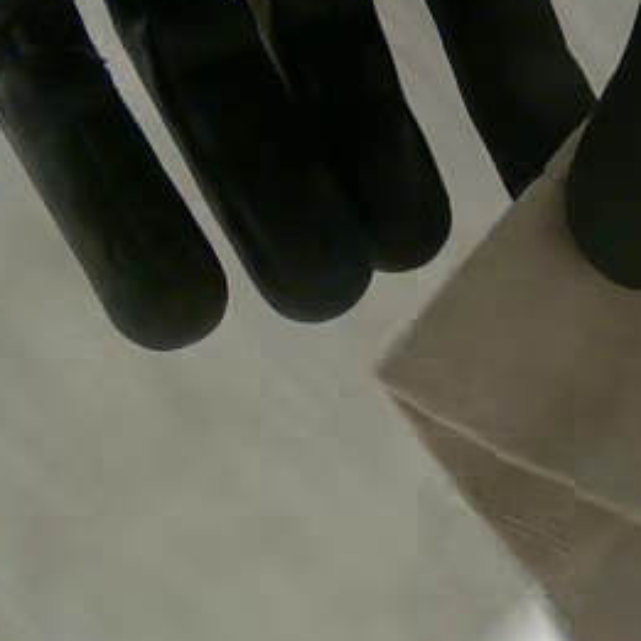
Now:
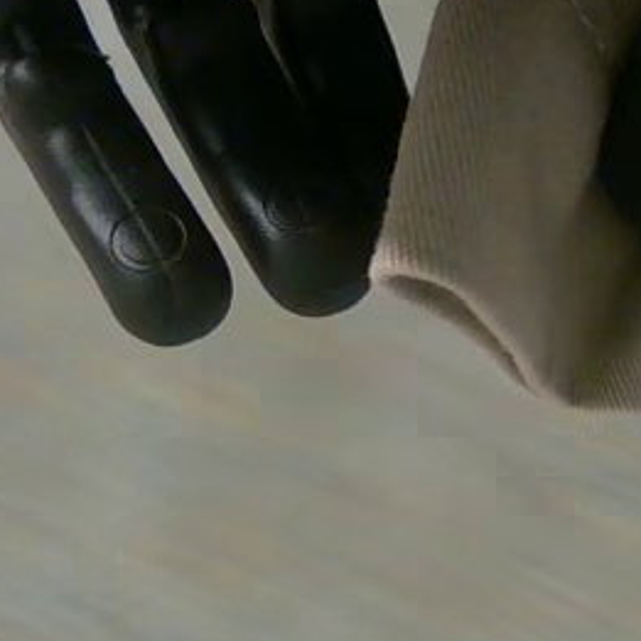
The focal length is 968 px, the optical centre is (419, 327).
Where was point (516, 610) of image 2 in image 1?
[126, 495]
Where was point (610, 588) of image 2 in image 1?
[213, 503]
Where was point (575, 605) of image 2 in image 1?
[179, 508]
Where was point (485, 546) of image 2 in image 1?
[119, 432]
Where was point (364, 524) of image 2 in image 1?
[20, 377]
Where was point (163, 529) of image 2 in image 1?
out of view
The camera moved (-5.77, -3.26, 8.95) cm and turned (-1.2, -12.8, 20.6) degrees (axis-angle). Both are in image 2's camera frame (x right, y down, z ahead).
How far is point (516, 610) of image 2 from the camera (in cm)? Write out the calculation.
Match in image 1: (126, 495)
Lens distortion: small
Corrected for the turn = (126, 495) rotated by (1.2, 12.8, -20.6) degrees = (417, 520)
Parallax in x = 417 - 516 = -99 px
Pixels from centre = 417 - 419 = -2 px
Depth = (focal length * move right - pixels from centre * move ahead) / parallax = (968 * (-5.77) - (-2) * 8.95) / (-99) = (-5585.36 - (-17.9)) / (-99) = -5567.46 / (-99) = 56.2 cm
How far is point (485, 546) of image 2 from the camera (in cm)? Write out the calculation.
Match in image 1: (119, 432)
Lens distortion: small
Corrected for the turn = (119, 432) rotated by (1.2, 12.8, -20.6) degrees = (390, 466)
Parallax in x = 390 - 485 = -95 px
Pixels from centre = 390 - 419 = -29 px
Depth = (focal length * move right - pixels from centre * move ahead) / parallax = (968 * (-5.77) - (-29) * 8.95) / (-95) = (-5585.36 - (-259.55)) / (-95) = -5325.81 / (-95) = 56.1 cm
